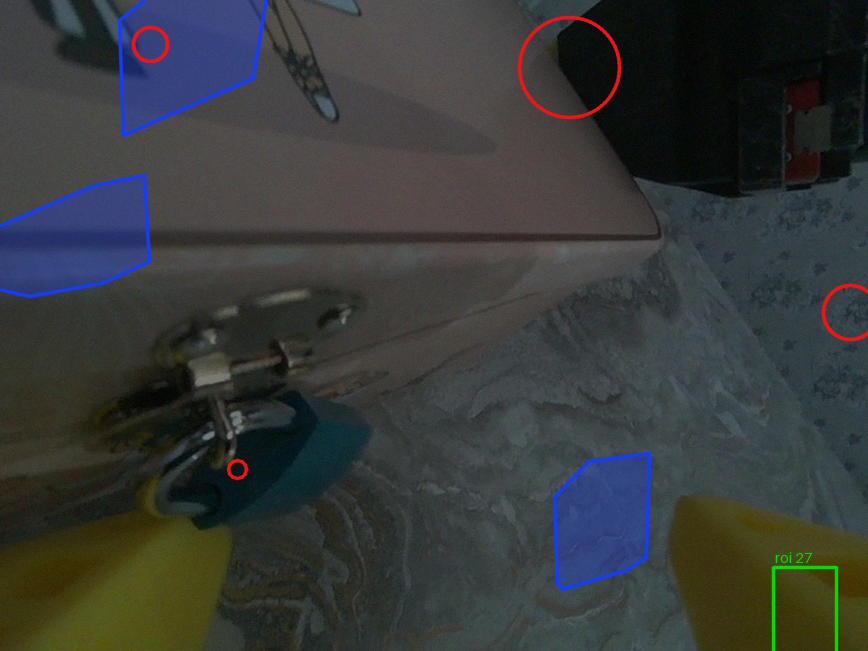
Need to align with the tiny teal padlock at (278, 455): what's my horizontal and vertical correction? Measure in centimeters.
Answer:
2.4 left / 2.2 up
